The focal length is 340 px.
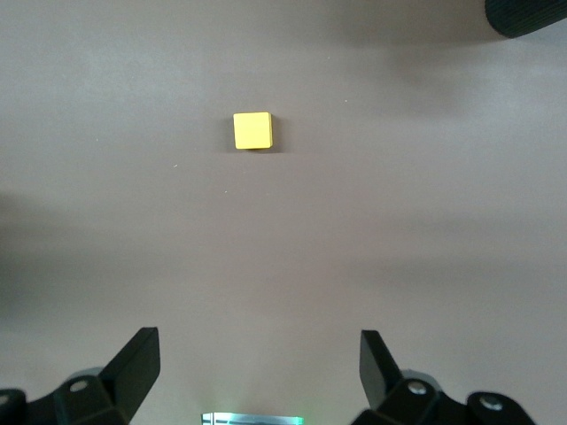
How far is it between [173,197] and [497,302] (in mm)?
571

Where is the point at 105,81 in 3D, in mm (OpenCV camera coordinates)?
(-275, -204, 520)

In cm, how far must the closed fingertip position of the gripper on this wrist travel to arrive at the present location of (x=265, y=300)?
44.2

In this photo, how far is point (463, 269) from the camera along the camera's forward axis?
0.57 m

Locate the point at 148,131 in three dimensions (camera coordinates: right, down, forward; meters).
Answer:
(-0.215, -0.129, 0.535)

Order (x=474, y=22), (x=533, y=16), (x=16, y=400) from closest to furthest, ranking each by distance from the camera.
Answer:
(x=16, y=400) → (x=533, y=16) → (x=474, y=22)

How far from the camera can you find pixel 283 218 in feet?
1.84

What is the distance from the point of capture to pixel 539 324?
0.58 metres

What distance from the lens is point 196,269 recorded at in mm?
587

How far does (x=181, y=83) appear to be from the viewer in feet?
1.70

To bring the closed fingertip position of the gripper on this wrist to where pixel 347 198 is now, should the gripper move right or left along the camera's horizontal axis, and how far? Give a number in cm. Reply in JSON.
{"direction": "right", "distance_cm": 11.0}

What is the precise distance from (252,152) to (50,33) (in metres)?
0.35

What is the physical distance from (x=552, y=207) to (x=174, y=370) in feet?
2.32

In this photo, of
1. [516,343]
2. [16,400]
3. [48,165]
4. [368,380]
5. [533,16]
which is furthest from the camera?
[516,343]

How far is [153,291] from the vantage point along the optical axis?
0.60 m

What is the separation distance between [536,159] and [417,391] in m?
0.56

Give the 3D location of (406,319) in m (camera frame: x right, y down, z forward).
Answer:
(0.209, 0.183, 0.591)

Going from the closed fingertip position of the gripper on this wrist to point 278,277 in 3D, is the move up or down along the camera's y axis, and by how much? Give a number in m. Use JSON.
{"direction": "down", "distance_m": 0.049}

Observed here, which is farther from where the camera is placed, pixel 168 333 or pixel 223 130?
pixel 168 333

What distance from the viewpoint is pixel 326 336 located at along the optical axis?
606 mm

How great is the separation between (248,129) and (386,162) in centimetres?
21.8

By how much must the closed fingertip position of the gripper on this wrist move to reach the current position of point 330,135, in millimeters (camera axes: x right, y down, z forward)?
(79, -181, 362)

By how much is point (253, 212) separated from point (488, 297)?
1.380 feet

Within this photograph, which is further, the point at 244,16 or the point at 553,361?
the point at 553,361

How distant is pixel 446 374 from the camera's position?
0.61 m

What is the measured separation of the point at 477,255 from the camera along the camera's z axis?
0.56 metres

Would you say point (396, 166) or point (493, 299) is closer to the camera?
point (396, 166)
